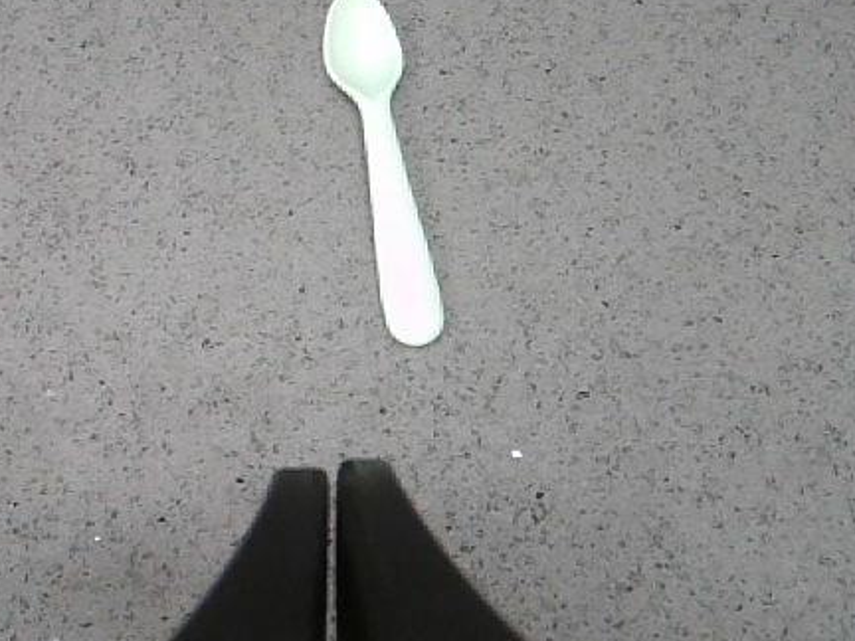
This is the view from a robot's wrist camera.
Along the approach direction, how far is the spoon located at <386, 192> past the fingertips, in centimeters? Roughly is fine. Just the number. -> 26
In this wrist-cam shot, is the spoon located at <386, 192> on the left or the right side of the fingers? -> right
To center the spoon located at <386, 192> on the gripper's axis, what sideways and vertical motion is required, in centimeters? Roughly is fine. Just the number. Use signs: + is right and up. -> 3, -3
